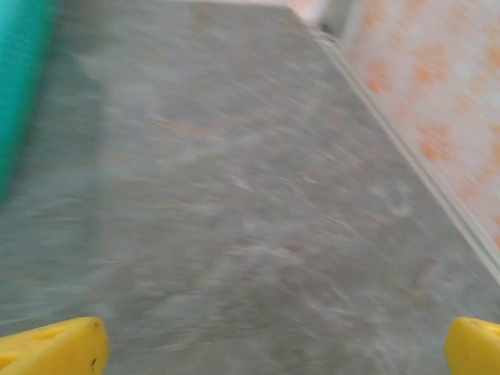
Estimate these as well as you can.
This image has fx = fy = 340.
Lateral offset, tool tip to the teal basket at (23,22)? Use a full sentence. Centering the tool tip on the teal basket calls for a sideways translation of 19.9 centimeters to the left.
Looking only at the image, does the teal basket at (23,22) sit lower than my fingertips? No.
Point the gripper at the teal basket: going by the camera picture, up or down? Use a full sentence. To aim directly at the teal basket, the end effector must shift, in its own camera frame, up.
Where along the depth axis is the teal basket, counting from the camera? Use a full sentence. From the viewpoint of this photo, the teal basket is 26.6 centimeters away.
